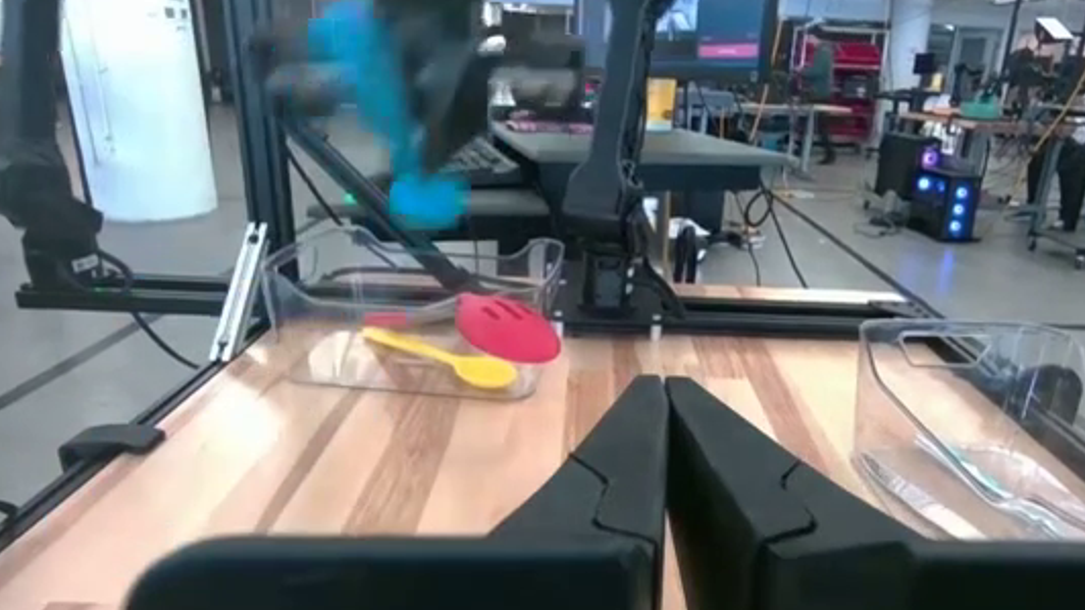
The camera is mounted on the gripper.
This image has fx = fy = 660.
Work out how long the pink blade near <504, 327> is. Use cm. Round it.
8 cm.
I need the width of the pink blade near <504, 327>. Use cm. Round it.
4 cm.
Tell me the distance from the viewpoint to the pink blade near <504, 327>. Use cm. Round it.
48 cm.
